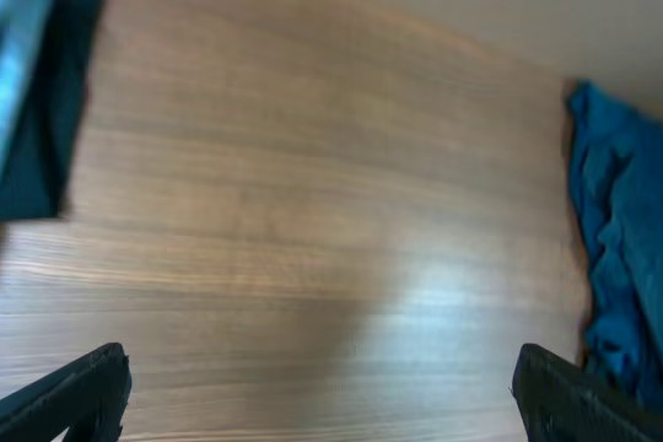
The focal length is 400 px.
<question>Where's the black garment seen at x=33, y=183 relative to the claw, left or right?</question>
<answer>left</answer>
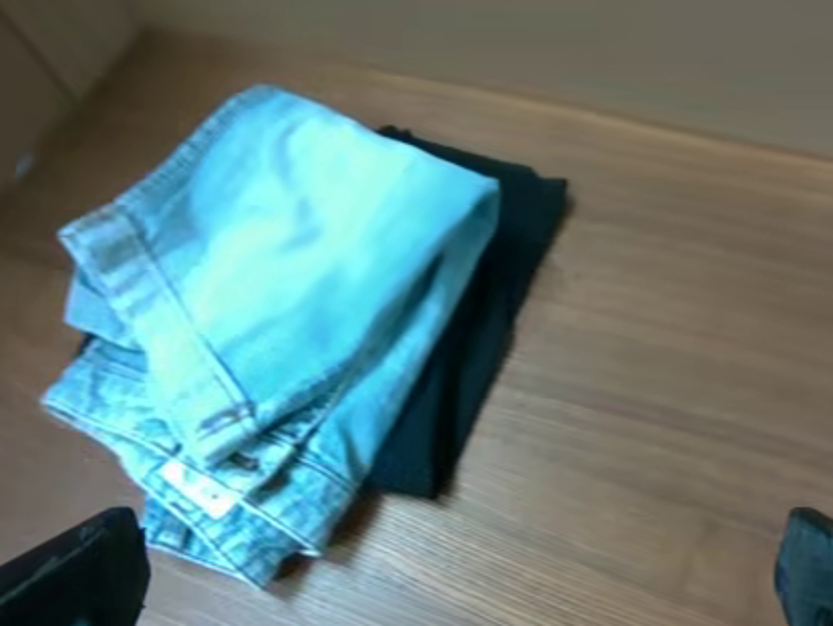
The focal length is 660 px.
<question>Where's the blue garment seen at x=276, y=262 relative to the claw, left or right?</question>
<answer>left</answer>
